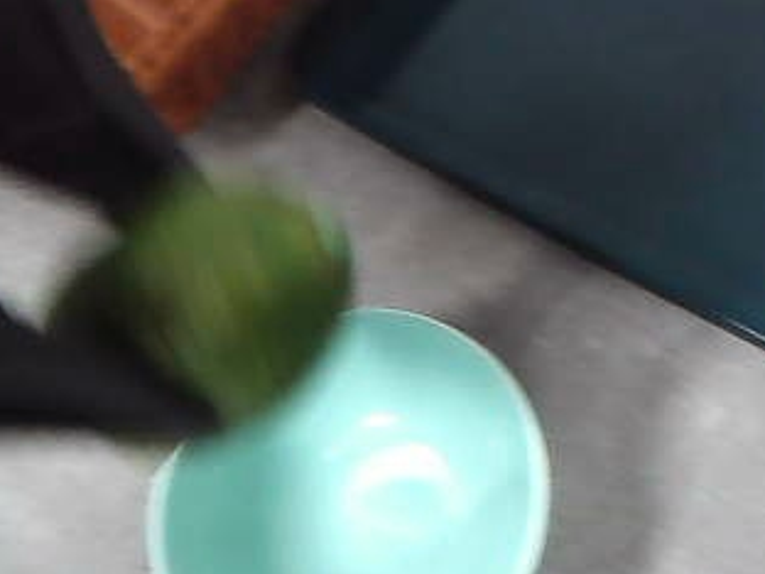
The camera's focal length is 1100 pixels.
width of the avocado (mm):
47
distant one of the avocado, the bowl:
bowl
